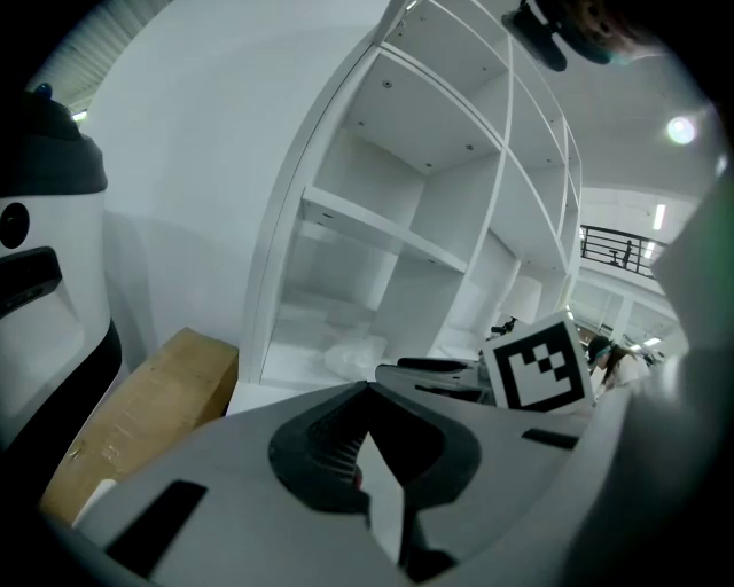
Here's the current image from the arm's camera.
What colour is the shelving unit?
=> The shelving unit is white.
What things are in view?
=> A shelving unit, a box, a gripper, a square marker, a railing, ceiling lights and a person in the background are in view.
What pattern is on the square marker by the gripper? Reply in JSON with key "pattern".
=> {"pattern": "black and white squares inside a black border"}
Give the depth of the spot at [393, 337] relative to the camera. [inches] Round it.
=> 15 in.
